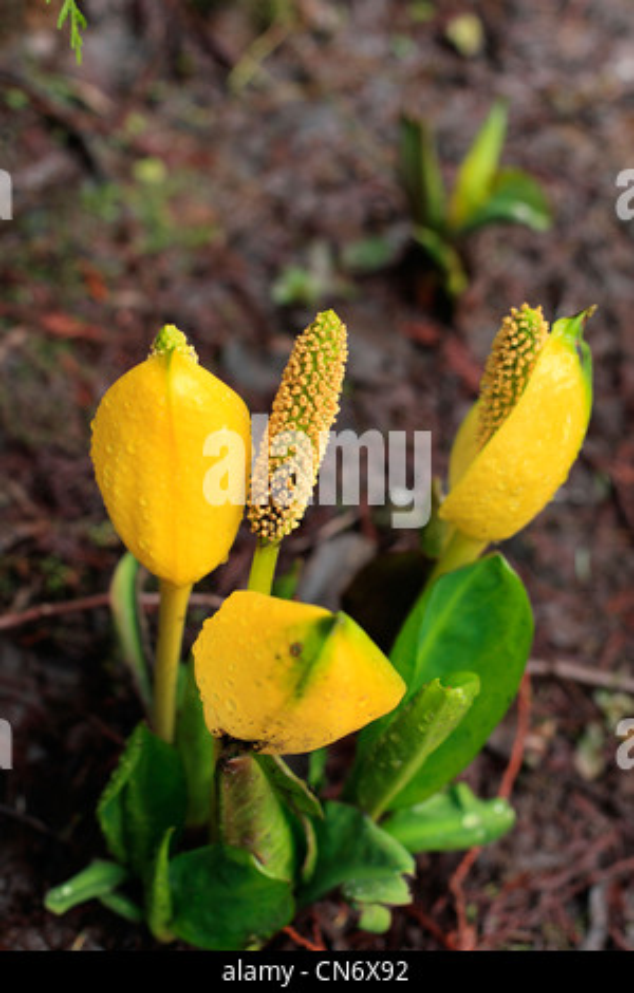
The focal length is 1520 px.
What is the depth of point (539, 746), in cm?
89.2
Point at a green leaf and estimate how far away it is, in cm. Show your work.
Location: (455, 645)
Opposite edges: (411, 806), (497, 554)
Span in the image = sqrt((497 - 411)^2 + (806 - 554)^2) = 266 px
Actual span: about 11.9 cm
Distance = focal length * actual span / span in the image = 1520 * 11.9 / 266 = 68.0 cm
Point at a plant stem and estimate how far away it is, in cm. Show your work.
Location: (168, 656)
Opposite edges: (163, 740), (174, 586)
Span in the image = sqrt((174 - 163)^2 + (740 - 586)^2) = 154 px
Actual span: about 6.8 cm
Distance = focal length * actual span / span in the image = 1520 * 6.8 / 154 = 67.1 cm
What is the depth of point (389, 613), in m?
0.742
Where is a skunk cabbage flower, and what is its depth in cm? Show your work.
Location: (172, 461)
Opposite edges: (163, 328), (180, 586)
Span in the image = sqrt((180 - 163)^2 + (586 - 328)^2) = 259 px
Actual span: about 9.7 cm
Distance = focal length * actual span / span in the image = 1520 * 9.7 / 259 = 56.9 cm
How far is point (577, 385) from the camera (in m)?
0.600
